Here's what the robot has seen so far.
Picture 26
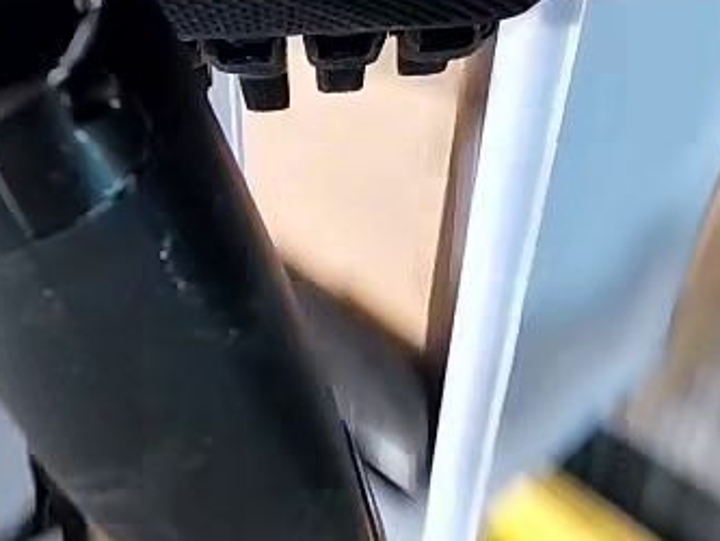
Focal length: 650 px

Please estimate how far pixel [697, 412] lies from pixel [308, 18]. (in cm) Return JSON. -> {"answer_cm": 84.3}
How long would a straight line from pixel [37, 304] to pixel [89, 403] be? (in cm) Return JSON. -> {"answer_cm": 1.3}
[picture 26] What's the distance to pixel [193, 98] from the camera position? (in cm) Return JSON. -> {"answer_cm": 6.2}
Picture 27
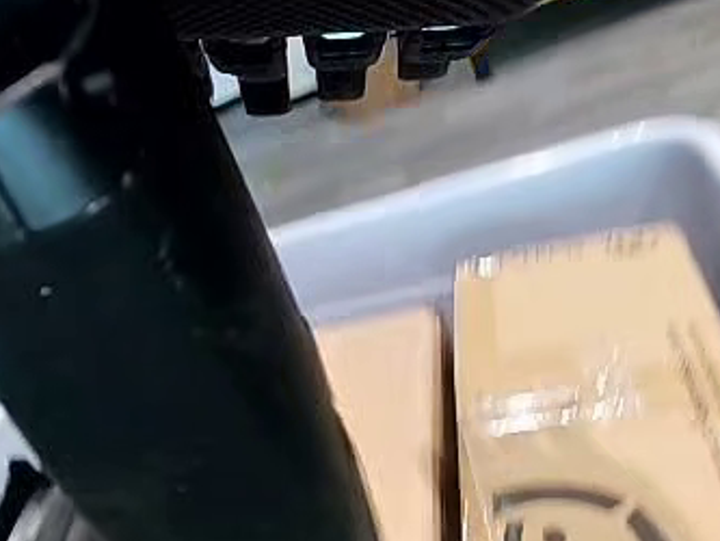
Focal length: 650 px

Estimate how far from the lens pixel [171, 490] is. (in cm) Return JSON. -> {"answer_cm": 7.4}
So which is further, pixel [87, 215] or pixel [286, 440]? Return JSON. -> {"answer": "pixel [286, 440]"}
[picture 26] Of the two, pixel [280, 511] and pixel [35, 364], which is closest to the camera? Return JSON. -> {"answer": "pixel [35, 364]"}
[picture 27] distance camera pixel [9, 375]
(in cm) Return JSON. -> {"answer_cm": 6.2}
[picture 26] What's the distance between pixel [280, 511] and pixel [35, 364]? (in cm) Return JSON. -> {"answer_cm": 3.7}
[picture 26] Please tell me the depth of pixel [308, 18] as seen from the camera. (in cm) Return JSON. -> {"answer_cm": 7.6}
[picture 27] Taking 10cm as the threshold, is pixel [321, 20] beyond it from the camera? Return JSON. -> {"answer": false}
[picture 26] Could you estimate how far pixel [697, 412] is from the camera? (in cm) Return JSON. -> {"answer_cm": 80.2}
